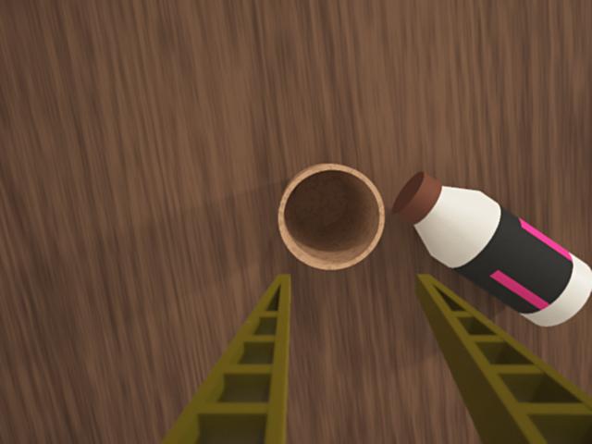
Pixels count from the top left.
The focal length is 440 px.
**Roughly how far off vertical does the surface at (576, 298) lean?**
85 deg

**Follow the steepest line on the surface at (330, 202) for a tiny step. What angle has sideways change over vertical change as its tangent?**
90 deg

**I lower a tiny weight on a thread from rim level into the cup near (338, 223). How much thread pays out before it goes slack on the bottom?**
72 mm

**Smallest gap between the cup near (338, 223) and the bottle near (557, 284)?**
20 mm

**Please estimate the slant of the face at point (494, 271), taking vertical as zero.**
62 deg

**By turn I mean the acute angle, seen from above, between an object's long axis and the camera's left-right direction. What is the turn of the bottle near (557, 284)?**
33 deg

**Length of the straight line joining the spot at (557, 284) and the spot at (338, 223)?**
131 mm

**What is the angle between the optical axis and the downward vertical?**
10 deg

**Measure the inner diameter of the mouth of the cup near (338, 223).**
47 mm

